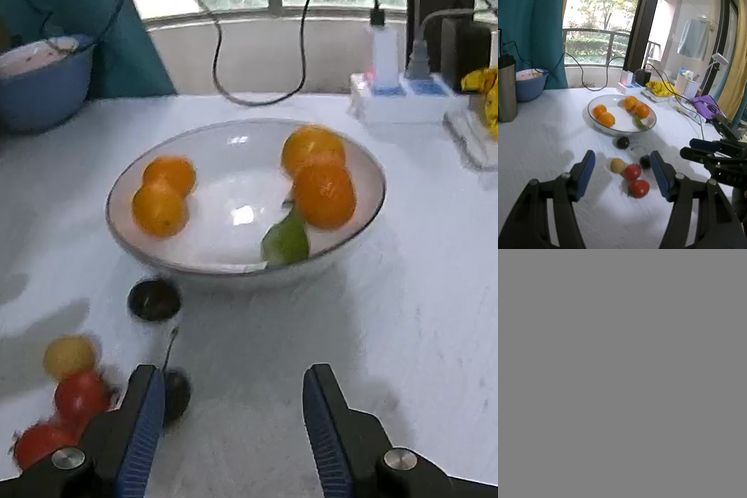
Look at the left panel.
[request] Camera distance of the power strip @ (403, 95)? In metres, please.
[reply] 0.361 metres
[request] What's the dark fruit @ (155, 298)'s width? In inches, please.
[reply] 1.2 inches
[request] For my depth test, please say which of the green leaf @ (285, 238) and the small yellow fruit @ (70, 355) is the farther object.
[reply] the green leaf
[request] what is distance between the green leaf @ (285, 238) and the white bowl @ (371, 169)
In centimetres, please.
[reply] 8.1 centimetres
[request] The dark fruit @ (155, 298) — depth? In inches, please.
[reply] 9.0 inches
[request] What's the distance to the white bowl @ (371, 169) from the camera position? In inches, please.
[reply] 10.8 inches
